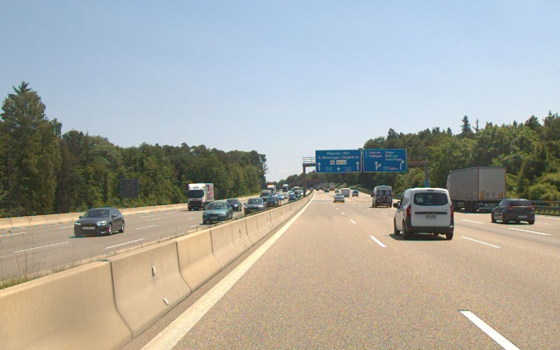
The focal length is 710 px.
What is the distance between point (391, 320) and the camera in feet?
28.1

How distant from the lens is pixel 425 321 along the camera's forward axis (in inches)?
339

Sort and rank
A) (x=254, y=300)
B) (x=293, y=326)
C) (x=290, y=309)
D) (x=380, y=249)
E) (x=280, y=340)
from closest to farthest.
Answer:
(x=280, y=340)
(x=293, y=326)
(x=290, y=309)
(x=254, y=300)
(x=380, y=249)

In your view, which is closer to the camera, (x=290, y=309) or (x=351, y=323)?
(x=351, y=323)

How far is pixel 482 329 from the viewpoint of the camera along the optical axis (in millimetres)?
8163

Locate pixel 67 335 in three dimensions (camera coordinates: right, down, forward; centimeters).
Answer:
(-178, 129, 613)

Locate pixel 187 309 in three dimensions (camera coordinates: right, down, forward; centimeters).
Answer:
(-124, 172, 960)

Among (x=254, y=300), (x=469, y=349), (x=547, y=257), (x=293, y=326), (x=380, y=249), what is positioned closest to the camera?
(x=469, y=349)

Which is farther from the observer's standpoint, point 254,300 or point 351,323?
point 254,300

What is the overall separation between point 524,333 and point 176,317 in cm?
421

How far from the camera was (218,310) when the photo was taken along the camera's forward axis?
9572 mm

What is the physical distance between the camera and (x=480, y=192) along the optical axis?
61.2 metres

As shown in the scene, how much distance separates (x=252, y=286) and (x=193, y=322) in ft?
11.3

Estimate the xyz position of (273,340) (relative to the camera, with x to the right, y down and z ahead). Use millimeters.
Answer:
(-65, 1691, 7589)

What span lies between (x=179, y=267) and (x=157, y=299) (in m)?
2.00

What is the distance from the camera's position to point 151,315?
8509 mm

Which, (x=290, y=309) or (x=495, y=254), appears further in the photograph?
(x=495, y=254)

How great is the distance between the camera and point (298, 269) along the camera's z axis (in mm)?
14891

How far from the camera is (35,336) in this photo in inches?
216

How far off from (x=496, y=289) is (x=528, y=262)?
504cm

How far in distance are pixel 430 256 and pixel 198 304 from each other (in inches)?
376

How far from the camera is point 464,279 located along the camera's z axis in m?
12.9

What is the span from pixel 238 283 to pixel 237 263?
3585 millimetres
